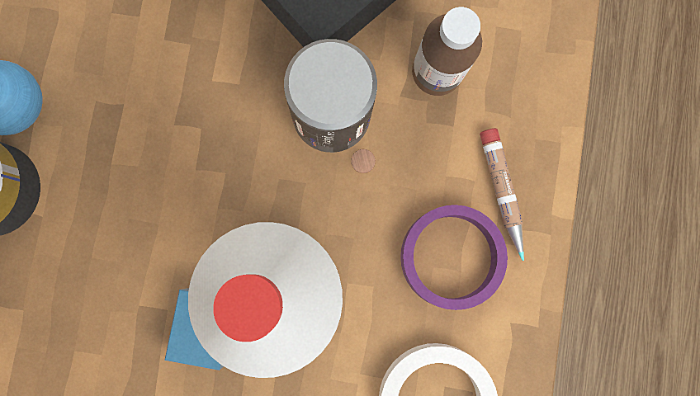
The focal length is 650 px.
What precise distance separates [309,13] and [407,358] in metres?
0.317

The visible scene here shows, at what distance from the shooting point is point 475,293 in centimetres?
58.9

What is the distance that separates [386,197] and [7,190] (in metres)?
0.330

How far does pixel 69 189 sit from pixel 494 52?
0.424 m

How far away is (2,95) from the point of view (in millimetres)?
549

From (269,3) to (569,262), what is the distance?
0.960 meters

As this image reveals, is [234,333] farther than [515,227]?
No

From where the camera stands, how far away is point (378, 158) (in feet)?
2.013

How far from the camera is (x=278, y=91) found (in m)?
0.618

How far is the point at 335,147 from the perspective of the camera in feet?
1.912

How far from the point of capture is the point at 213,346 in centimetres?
35.1

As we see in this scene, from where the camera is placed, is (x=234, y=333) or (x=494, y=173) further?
(x=494, y=173)

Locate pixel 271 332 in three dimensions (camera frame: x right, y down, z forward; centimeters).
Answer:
(-3.8, 6.6, 31.5)

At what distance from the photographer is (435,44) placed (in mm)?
528

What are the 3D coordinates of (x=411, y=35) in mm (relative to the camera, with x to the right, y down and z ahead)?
(60, -157, 627)

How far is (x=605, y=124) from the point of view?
137.2 cm

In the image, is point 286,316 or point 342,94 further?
point 342,94
